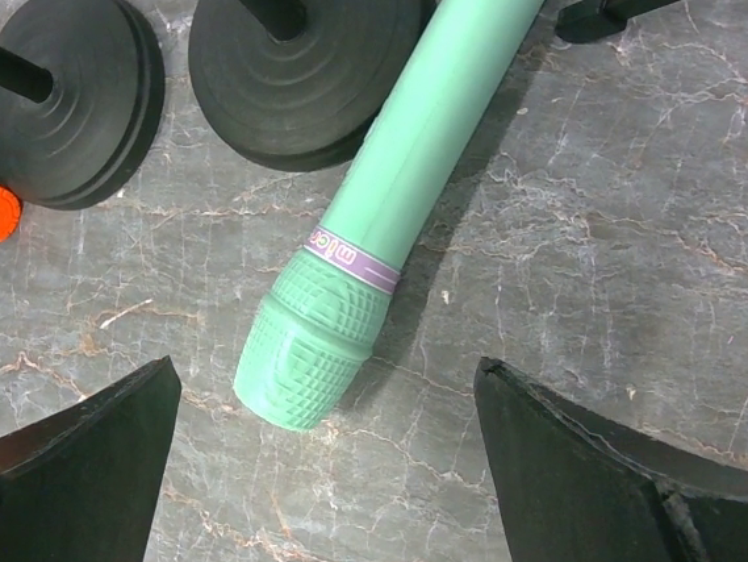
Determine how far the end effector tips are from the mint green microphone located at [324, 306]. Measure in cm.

4.7 centimeters

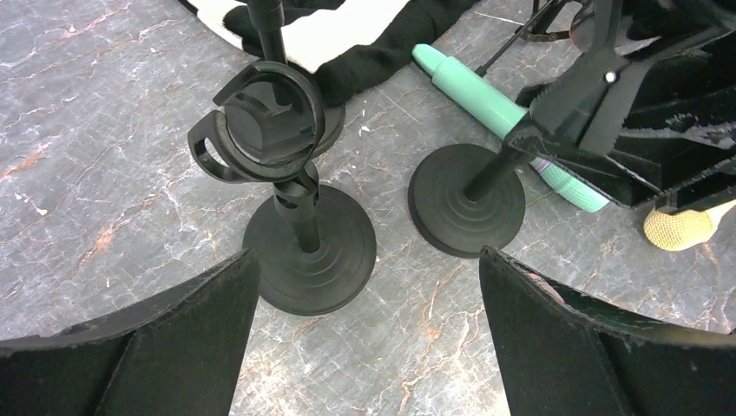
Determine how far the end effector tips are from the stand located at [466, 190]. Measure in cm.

20.7 centimeters

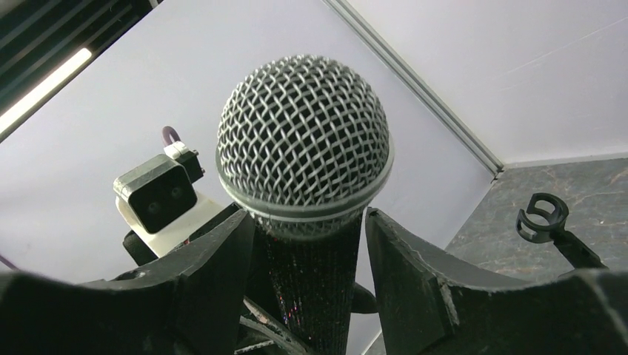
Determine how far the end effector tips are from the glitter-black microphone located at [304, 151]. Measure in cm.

7.4 centimeters

